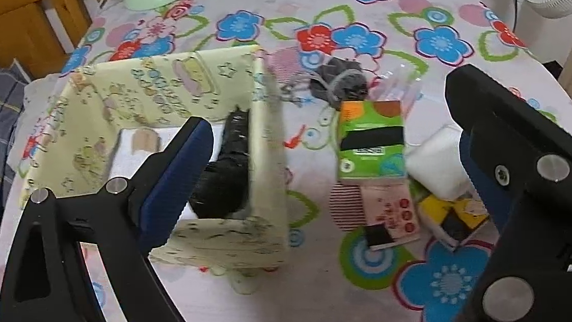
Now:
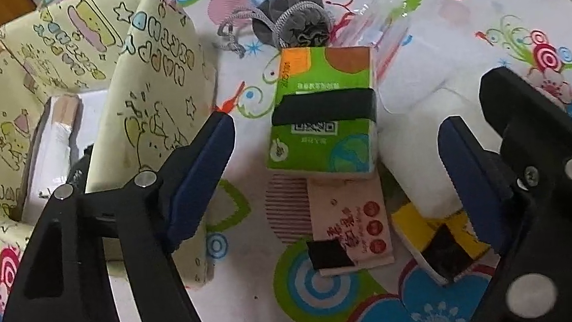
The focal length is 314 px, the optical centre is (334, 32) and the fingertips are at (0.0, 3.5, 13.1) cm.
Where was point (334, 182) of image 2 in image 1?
[379, 187]
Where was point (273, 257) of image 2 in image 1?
[337, 241]
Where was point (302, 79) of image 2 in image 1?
[359, 121]
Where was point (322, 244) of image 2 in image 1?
[374, 227]
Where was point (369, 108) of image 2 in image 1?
[402, 138]
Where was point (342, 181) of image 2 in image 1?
[384, 186]
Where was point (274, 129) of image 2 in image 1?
[341, 153]
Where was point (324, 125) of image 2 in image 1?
[375, 149]
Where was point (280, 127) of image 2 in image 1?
[346, 151]
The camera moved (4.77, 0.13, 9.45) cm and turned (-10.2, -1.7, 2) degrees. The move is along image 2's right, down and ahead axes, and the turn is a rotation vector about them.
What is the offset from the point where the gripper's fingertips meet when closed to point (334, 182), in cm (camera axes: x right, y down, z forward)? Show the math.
Same point in image 1: (379, 187)
Lens distortion: too large to triangulate
Depth ≈ 15.5 cm
Right of the camera ≈ 0.0 cm
Down from the camera ≈ 8.0 cm
Offset = (right, down, depth) − fingertips = (0.0, 8.0, 15.5) − (0.0, 3.5, 13.1) = (0.0, 4.5, 2.4) cm
Between the fingers? no
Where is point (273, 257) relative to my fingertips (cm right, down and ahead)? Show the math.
Same point in image 1: (337, 241)
Lens distortion: large, but it has little effect on this depth
Corrected for the turn = (337, 241) rotated by (10.2, 1.7, -2) degrees = (351, 168)
Disparity in y = 168 − 257 = -89 px
Pixels from centre = 168 − 32 = 136 px
Depth = (focal length × move down − pixels from centre × move ahead) / disparity = (314 × 0.13 − 136 × 9.45) / (-89) = (40.82 − 1285.2) / (-89) = -1244.38 / (-89) = 14.0 cm
Right of the camera ≈ -3.4 cm
Down from the camera ≈ 12.5 cm
Offset = (right, down, depth) − fingertips = (-3.4, 12.5, 14.0) − (0.0, 3.5, 13.1) = (-3.4, 9.0, 0.9) cm
Between the fingers? no
